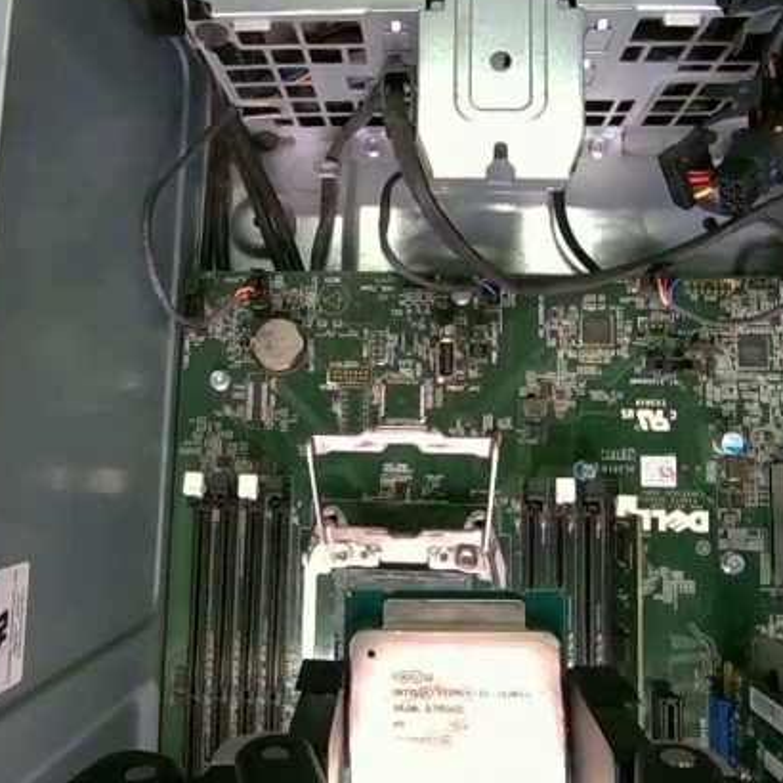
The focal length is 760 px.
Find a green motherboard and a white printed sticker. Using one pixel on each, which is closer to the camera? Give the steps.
Green motherboard: at (675, 453), depth ≈ 28.3 cm
White printed sticker: at (10, 592), depth ≈ 18.4 cm
Compare the depths: 18.4 < 28.3
Closer: white printed sticker
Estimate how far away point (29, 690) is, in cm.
19.5
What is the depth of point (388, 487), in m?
0.29
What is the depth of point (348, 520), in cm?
28.9
